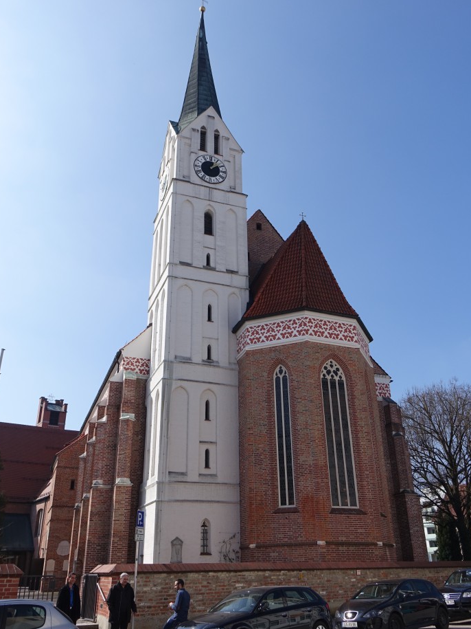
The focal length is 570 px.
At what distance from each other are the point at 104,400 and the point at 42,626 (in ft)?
68.0

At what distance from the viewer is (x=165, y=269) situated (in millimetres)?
27142

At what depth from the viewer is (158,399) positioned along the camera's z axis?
2419 cm

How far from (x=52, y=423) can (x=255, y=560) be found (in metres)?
48.9

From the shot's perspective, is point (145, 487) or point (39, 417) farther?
point (39, 417)

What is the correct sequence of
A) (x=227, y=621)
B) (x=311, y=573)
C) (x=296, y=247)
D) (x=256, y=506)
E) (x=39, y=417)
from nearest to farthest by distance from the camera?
(x=227, y=621), (x=311, y=573), (x=256, y=506), (x=296, y=247), (x=39, y=417)

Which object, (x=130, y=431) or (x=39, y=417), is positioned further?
(x=39, y=417)

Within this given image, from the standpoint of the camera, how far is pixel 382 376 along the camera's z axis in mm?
28068

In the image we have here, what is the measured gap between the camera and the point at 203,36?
3802cm

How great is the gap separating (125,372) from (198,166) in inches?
457

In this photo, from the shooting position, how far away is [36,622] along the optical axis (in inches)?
336

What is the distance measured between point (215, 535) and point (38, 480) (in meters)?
32.1

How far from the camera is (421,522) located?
24.1m

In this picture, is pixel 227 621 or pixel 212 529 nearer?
pixel 227 621

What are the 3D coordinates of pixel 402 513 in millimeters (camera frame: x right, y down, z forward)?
(7157, 8516, 24301)

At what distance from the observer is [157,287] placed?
93.1 ft

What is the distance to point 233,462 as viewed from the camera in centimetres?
2360

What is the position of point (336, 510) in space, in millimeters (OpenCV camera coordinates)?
(3634, 7060, 20529)

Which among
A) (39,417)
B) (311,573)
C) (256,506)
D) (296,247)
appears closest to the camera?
(311,573)

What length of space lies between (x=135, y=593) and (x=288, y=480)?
862 centimetres

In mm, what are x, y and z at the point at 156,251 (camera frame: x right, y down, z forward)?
(-4293, -3427, 30594)

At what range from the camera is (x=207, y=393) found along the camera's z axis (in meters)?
24.6

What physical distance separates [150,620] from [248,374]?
11.3 m
